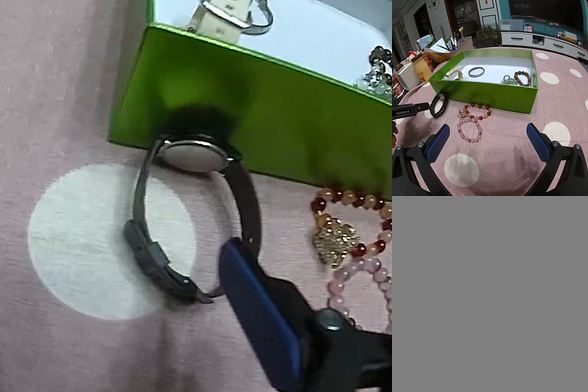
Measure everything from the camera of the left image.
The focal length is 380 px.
### camera to the black watch at <189, 203> distance pls
(A) 17.6 cm
(B) 27.6 cm
(C) 11.2 cm
(A) 17.6 cm

### depth of pixel <59, 176>
(A) 28.3 cm
(B) 15.5 cm
(B) 15.5 cm

### What's the depth of pixel <166, 180> in this frame?
(A) 17.6 cm
(B) 69.7 cm
(C) 35.0 cm
(D) 8.8 cm
(A) 17.6 cm

### 8 cm — is pixel <240, 65> closer than that to the camera?
(A) No
(B) Yes
(A) No

### Next, the distance between the black watch at <189, 203> and pixel <59, 176>.
(A) 15.5 cm
(B) 6.0 cm
(C) 24.8 cm
(D) 9.7 cm
(B) 6.0 cm

